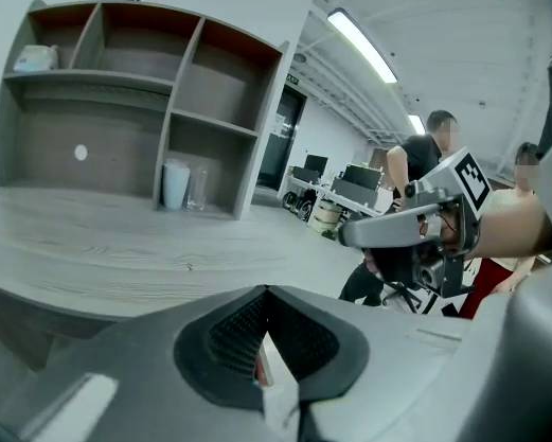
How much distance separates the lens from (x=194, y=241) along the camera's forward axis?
0.334 metres

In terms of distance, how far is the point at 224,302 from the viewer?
83 mm

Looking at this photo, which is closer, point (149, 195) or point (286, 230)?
point (149, 195)

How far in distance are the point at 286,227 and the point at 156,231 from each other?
2415mm

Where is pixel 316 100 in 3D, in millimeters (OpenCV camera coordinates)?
(1003, -2871, 3178)

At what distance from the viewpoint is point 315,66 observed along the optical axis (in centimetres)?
197.6

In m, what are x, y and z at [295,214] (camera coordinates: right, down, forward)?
(0.425, -0.140, 3.536)

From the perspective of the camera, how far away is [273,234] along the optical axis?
2.261 meters

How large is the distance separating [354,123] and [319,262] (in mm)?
3949

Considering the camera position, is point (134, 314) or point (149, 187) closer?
point (134, 314)

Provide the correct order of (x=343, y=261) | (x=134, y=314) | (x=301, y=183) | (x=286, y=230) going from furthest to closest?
1. (x=301, y=183)
2. (x=286, y=230)
3. (x=343, y=261)
4. (x=134, y=314)

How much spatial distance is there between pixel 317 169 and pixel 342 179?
2.489 ft

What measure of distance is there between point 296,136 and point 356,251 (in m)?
2.780

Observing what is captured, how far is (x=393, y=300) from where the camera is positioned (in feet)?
4.826

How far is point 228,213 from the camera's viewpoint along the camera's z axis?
1.774 ft

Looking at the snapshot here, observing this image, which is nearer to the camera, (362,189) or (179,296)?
(179,296)

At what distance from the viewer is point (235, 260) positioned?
32.8 cm

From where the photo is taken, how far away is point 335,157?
412.9 cm

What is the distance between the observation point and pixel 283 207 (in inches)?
148.81

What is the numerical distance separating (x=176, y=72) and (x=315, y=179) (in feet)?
9.598

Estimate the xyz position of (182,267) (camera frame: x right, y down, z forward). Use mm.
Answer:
(-163, 85, 252)

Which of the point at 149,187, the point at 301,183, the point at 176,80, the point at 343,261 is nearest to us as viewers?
the point at 176,80

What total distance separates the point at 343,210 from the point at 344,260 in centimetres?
123.2
